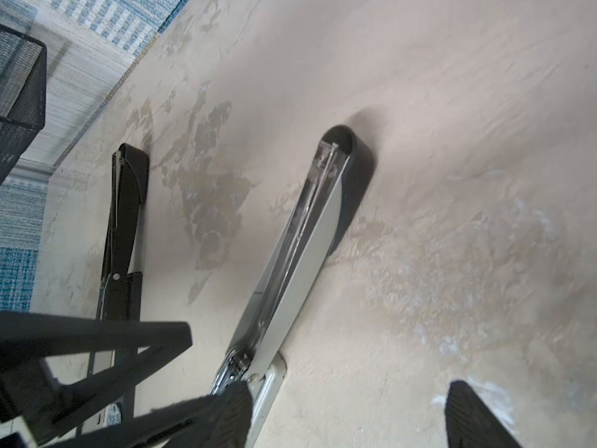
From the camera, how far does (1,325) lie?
0.502 feet

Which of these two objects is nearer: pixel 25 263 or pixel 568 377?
pixel 568 377

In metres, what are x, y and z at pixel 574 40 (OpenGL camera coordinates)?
(0.117, 0.073, -0.118)

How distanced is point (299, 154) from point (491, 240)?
5.44 inches

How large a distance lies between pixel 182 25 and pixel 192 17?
0.072ft

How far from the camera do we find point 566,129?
116mm

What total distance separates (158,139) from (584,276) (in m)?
0.413

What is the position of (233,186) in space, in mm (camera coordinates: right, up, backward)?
(-51, 29, -278)

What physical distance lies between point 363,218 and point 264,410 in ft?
0.432

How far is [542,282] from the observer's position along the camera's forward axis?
0.377ft

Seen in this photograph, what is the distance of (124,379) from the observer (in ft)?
0.596

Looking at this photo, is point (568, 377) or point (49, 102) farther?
point (49, 102)

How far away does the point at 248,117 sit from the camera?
0.277 meters

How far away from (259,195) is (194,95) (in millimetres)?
168

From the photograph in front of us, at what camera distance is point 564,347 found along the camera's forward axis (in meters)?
0.107

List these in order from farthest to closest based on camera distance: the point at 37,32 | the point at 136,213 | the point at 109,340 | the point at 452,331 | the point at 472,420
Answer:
the point at 37,32, the point at 136,213, the point at 109,340, the point at 452,331, the point at 472,420

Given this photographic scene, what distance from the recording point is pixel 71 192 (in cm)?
62.6

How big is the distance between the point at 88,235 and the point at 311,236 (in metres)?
0.457

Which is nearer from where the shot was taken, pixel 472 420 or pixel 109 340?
pixel 472 420

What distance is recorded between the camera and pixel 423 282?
0.493ft

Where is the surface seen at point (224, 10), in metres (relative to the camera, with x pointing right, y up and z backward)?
(-0.072, 0.204, -0.339)

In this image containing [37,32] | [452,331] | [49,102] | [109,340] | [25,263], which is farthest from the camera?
[25,263]

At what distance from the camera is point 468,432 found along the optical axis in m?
0.074
